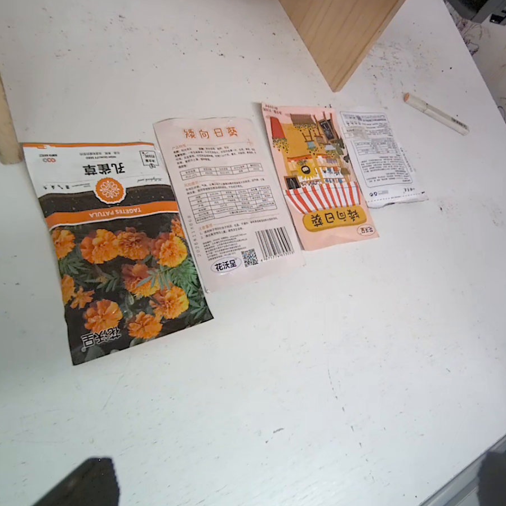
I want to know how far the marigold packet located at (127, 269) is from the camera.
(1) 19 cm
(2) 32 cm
(2)
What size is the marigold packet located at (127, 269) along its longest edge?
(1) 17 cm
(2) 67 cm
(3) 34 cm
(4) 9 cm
(1)
